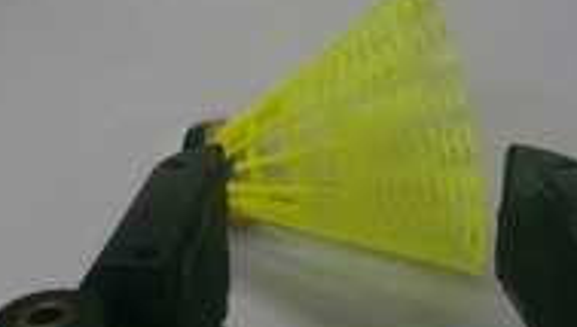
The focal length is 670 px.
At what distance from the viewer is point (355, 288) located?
0.16 metres

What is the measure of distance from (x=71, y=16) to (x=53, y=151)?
0.183 ft

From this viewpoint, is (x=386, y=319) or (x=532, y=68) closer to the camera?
(x=386, y=319)

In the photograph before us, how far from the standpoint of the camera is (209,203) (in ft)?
0.29

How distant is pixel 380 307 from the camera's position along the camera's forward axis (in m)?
0.16

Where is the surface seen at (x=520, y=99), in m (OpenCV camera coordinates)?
(0.065, -0.018, 0.182)

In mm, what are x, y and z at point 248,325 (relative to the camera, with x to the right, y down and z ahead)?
(-9, 39, 159)

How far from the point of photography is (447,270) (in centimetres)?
15.9

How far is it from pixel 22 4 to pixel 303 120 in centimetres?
13.9

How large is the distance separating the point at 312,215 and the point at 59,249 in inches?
2.88

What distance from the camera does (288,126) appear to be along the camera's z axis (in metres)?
0.15

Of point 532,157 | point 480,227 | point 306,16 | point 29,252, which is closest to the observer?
point 532,157

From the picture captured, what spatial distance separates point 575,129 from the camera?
0.573 feet

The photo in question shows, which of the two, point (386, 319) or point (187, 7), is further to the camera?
point (187, 7)

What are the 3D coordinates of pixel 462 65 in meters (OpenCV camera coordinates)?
(0.051, -0.029, 0.192)

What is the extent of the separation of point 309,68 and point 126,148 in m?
0.07

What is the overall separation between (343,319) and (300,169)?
0.04 metres

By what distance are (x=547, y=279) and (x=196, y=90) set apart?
0.14 metres

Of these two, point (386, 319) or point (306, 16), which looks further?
point (306, 16)

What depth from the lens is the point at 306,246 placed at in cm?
16.8

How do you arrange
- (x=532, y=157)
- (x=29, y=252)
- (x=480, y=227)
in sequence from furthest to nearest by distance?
(x=29, y=252) → (x=480, y=227) → (x=532, y=157)

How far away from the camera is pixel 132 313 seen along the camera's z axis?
0.07 m

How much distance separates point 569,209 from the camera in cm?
8.2
